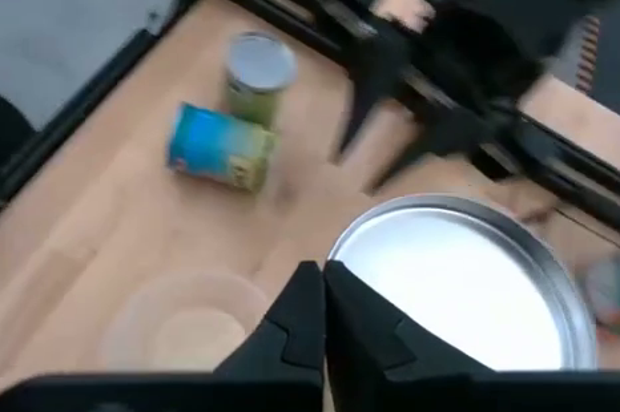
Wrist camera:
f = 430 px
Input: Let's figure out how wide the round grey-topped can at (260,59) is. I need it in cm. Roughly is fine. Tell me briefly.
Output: 6 centimeters
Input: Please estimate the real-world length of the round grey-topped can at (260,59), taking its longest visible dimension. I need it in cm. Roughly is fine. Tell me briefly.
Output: Somewhere around 8 centimeters.
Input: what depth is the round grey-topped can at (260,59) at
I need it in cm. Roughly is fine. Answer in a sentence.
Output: Its depth is about 40 centimeters.
